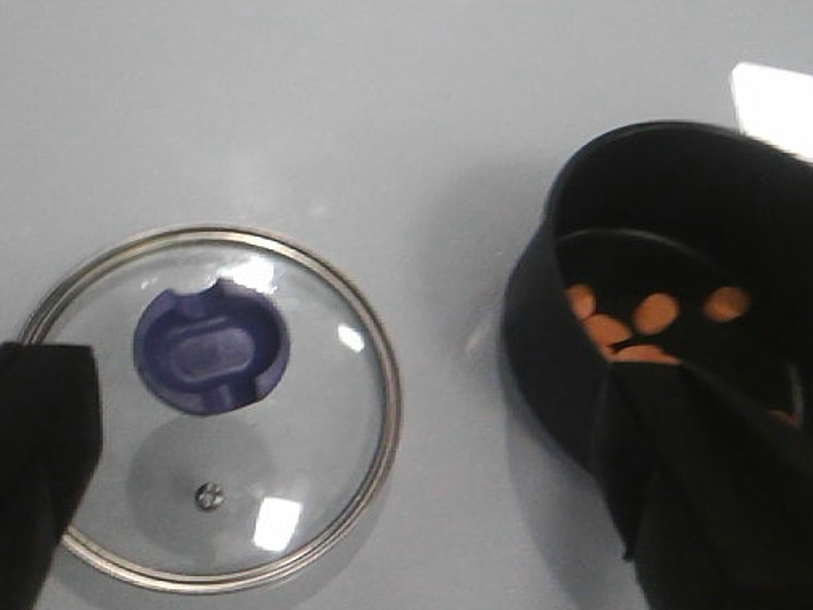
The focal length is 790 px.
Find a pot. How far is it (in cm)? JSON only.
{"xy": [670, 293], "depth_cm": 42.3}
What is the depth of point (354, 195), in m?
0.436
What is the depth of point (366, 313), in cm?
39.1
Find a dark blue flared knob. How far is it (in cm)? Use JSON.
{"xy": [216, 408], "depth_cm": 30.2}
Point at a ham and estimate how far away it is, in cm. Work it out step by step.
Pixel: (646, 327)
Edges: (638, 328), (672, 298)
Size in pixels = sqrt((672 - 638)**2 + (328 - 298)**2) = 45 px
True size ~ 2.5 cm
Depth = focal length * true size / size in pixels = 790 * 2.5 / 45 = 43.9 cm
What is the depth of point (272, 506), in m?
0.337
